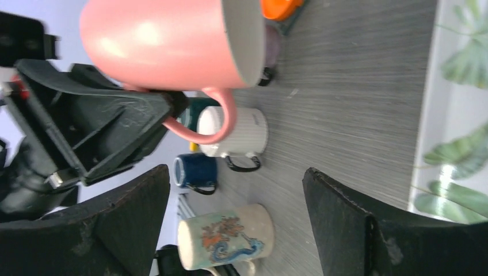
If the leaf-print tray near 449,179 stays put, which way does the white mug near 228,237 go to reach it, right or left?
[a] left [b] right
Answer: b
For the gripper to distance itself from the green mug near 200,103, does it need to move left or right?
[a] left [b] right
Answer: b
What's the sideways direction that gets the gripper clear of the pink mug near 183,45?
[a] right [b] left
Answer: a
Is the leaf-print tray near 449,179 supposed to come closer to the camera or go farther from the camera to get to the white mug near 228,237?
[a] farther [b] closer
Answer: a
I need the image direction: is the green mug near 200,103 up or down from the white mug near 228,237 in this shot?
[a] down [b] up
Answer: b
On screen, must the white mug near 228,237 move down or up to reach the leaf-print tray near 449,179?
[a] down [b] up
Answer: b
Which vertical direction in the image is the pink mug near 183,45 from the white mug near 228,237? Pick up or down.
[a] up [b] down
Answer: a
